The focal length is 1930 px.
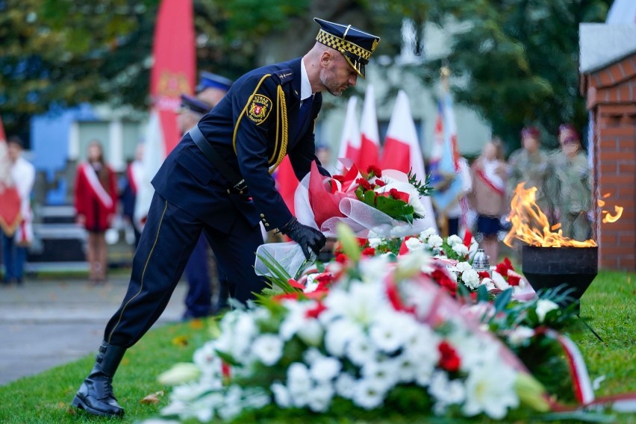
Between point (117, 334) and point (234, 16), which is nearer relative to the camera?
point (117, 334)

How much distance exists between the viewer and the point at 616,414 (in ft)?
20.7

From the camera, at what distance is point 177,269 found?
405 inches

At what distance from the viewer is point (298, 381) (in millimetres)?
5727

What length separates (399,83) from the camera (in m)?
48.3

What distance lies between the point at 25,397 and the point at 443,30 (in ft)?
108

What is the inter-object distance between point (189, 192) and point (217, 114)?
0.44m

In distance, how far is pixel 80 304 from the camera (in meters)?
25.0

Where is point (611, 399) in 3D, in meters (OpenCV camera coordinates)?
(0.97, 0.62, 6.38)

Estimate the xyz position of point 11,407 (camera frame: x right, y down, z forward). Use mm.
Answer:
(-1814, 1160, 11422)

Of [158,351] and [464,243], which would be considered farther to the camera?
[158,351]

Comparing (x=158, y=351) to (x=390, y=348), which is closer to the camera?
(x=390, y=348)

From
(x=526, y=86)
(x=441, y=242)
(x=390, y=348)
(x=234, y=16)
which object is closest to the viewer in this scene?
(x=390, y=348)

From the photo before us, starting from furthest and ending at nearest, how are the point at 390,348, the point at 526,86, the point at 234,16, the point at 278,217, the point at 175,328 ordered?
the point at 526,86, the point at 234,16, the point at 175,328, the point at 278,217, the point at 390,348

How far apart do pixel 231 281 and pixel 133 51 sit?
109ft

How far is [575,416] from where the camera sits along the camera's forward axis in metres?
6.00

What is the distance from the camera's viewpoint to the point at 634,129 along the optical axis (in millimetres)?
16531

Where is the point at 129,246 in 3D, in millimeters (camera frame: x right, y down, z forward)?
(-3443, 634, 35250)

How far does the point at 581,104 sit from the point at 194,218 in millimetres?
33156

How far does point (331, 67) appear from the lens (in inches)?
387

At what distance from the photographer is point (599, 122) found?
16734 millimetres

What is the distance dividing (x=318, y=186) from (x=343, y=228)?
393 centimetres

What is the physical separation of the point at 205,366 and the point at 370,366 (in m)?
0.89
